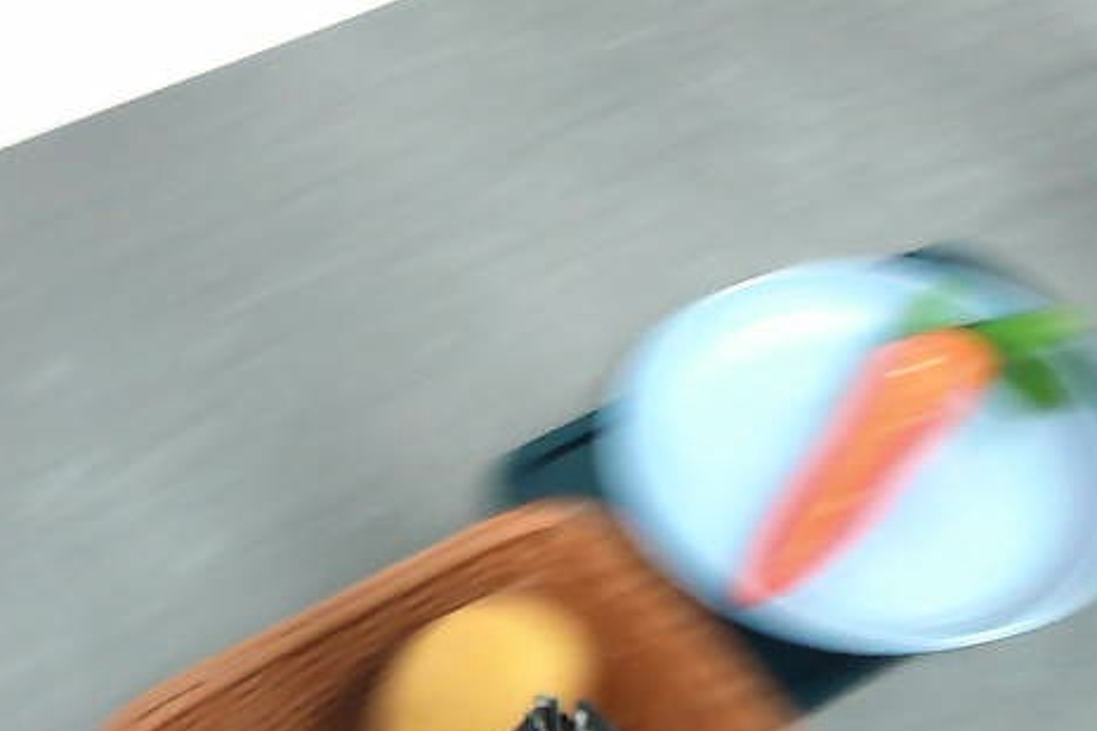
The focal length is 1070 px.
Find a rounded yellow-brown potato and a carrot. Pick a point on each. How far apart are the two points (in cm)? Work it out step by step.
Rounded yellow-brown potato: at (458, 687), depth ≈ 33.1 cm
Carrot: at (918, 385), depth ≈ 47.5 cm
Offset across the image ≈ 22.0 cm
Depth offset = 47.5 - 33.1 = 14.4 cm
Total distance = √(offset across the image² + depth offset²) = √(22.0² + 14.4²) = 26.3 cm
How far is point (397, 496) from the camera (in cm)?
47.0
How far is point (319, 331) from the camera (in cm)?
53.3
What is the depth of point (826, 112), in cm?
60.9
